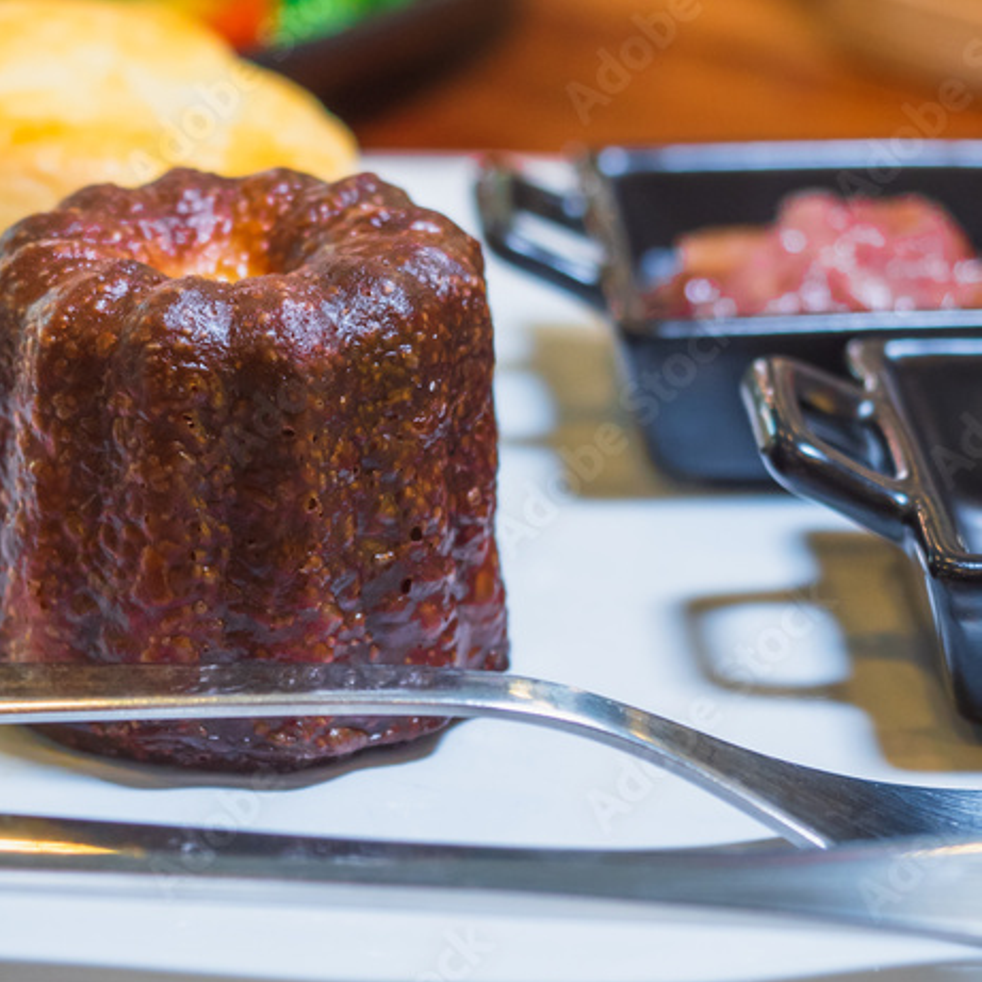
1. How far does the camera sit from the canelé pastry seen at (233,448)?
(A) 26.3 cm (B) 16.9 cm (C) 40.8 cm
A
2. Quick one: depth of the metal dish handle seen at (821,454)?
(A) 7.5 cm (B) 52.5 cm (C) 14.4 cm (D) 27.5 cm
D
